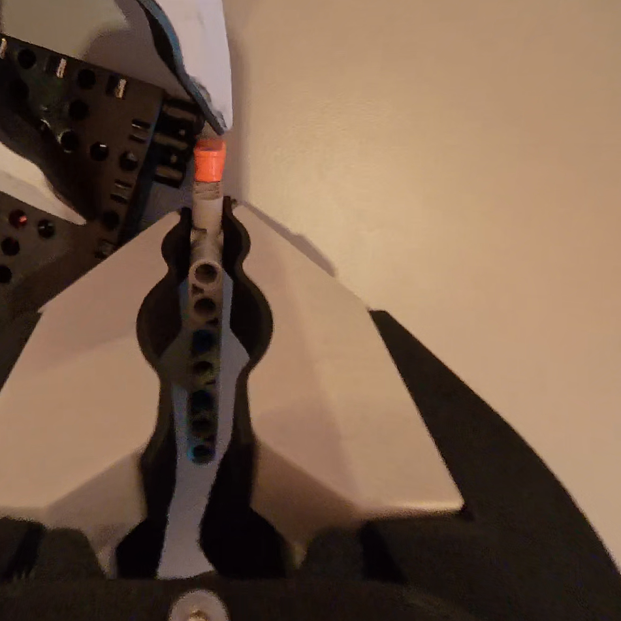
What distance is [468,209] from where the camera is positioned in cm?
16.4

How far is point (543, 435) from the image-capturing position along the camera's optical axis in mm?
186

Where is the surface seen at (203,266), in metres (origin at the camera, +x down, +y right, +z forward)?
(-0.011, -0.025, 0.117)

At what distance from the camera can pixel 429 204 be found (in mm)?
162

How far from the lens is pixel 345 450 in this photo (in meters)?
0.075

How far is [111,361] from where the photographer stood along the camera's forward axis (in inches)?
3.15

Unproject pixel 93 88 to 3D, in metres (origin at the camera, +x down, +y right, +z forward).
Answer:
(-0.058, -0.056, 0.123)

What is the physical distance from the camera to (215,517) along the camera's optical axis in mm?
183

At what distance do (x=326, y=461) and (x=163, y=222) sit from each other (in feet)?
0.224

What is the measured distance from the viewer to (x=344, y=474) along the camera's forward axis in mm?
72

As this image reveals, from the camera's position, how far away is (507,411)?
0.183 meters

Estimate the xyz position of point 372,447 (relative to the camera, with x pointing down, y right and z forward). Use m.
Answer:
(0.018, 0.007, 0.076)

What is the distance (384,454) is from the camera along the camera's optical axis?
0.075 m
